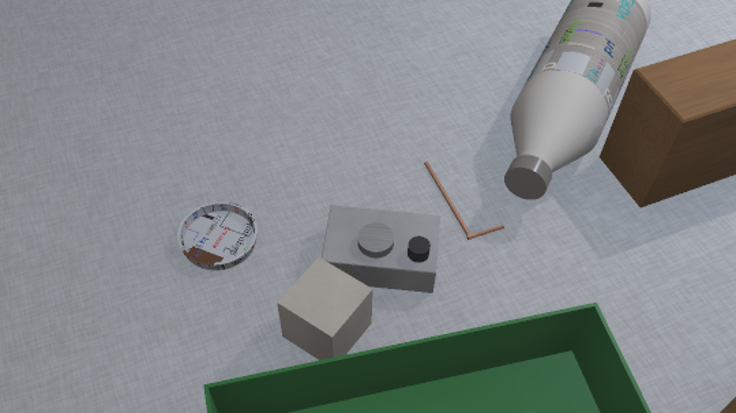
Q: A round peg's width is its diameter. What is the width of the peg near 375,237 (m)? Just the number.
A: 0.024
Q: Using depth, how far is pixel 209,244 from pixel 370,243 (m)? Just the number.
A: 0.117
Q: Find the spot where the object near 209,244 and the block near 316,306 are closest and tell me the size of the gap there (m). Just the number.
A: 0.057
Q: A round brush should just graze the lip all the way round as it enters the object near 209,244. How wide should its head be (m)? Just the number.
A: 0.051
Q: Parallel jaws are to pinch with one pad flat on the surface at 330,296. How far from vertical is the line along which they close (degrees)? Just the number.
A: 0
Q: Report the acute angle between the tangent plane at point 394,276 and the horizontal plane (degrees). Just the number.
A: 89
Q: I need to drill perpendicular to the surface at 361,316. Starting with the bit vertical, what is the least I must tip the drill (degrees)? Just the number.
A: 90
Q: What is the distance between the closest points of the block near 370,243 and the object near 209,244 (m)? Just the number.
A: 0.049
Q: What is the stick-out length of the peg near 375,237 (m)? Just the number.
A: 0.007
